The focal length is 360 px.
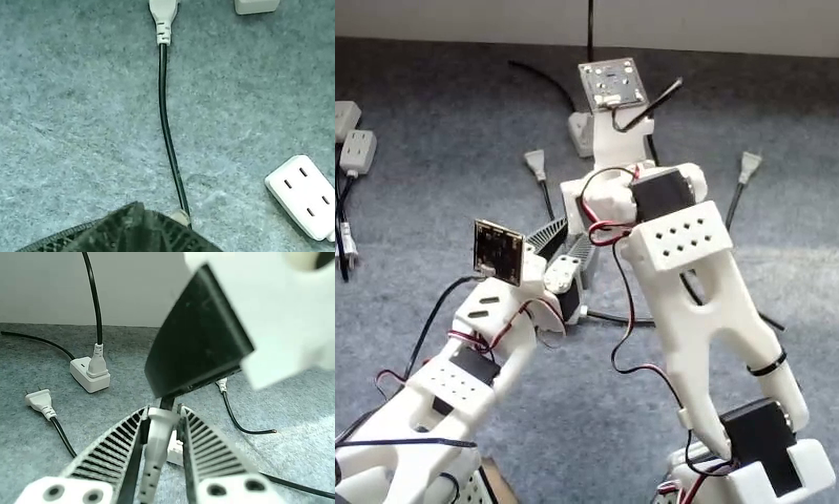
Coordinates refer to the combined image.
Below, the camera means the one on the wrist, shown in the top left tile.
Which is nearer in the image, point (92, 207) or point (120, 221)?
point (120, 221)

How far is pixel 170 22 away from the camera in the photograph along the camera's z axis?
0.696ft

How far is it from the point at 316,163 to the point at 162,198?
92 millimetres

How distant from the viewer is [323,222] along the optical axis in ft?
0.616

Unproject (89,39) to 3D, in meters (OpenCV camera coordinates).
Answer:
(-0.046, -0.051, 0.220)

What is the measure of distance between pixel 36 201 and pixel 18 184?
0.015m

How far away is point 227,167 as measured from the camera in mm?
210

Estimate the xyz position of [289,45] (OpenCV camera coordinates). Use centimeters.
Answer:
(7.0, -4.6, 21.0)

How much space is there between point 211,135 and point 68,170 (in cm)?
8.8

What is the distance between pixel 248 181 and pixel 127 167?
0.072 m

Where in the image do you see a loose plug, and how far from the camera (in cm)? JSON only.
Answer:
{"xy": [162, 6], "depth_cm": 20.9}

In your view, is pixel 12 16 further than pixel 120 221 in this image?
Yes

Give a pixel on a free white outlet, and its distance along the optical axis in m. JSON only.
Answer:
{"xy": [308, 198], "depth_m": 0.187}

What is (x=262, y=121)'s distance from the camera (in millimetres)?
209

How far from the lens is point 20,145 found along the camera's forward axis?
22.1cm

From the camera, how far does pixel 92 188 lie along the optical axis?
216 mm

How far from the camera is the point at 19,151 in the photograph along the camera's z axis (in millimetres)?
221

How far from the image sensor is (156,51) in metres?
0.216
